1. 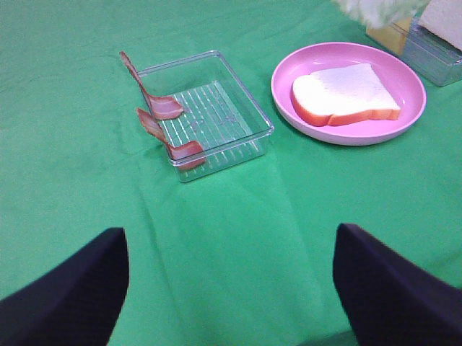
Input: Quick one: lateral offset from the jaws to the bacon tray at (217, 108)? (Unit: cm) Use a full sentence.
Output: Relative to the jaws, the side-to-side position of the bacon tray at (217, 108) is 1.2 centimeters left.
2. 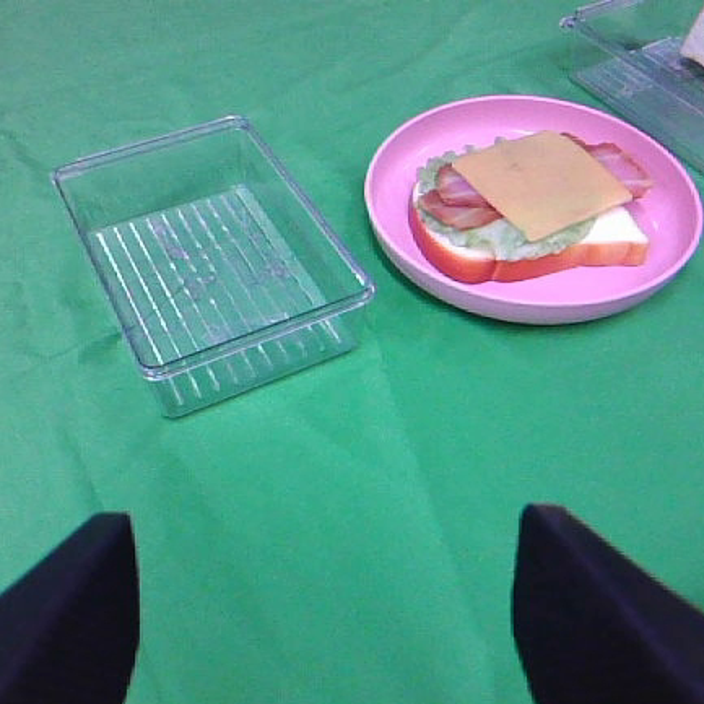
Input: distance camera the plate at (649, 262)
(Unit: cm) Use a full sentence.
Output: From the viewpoint of this photo, the plate at (649, 262) is 50.1 centimeters away.
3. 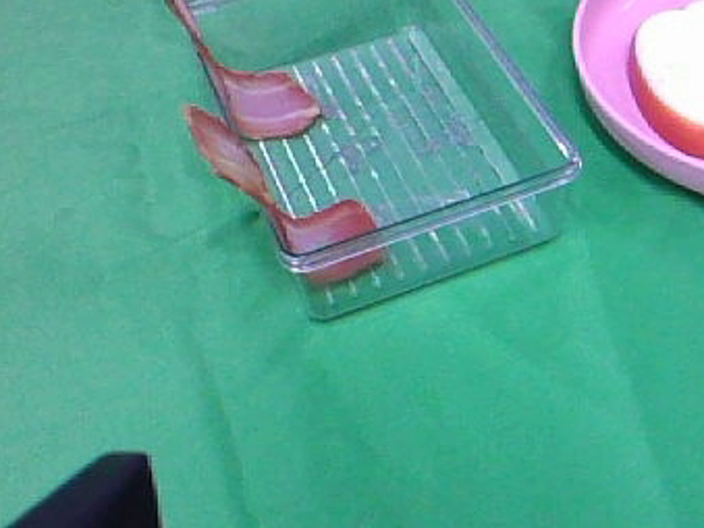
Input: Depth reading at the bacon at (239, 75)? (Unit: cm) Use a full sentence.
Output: Judging by eye, the bacon at (239, 75) is 53.8 centimeters from the camera.
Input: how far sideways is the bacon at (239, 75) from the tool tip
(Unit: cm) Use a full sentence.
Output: The lateral shift required before the jaws line up with the bacon at (239, 75) is 10.6 centimeters left.
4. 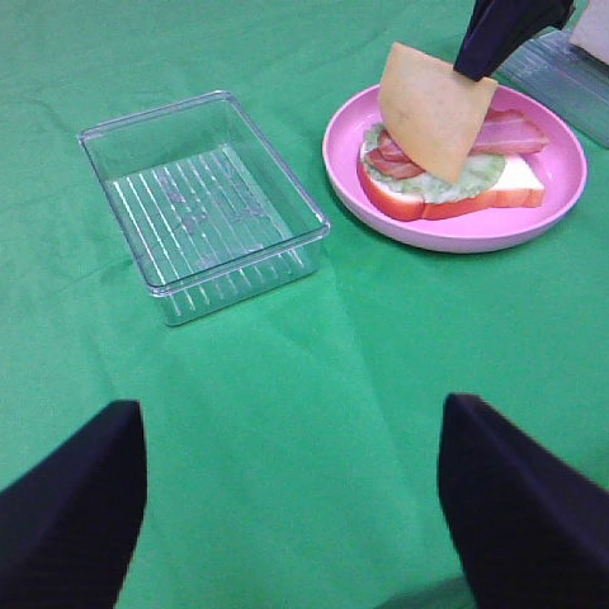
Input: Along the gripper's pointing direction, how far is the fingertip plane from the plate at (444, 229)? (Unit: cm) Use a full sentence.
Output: Along the tool axis, the plate at (444, 229) sits beyond the tool tip by 37.0 centimeters.
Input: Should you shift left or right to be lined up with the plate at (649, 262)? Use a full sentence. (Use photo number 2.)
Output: With the gripper as reference, the plate at (649, 262) sits to the right.
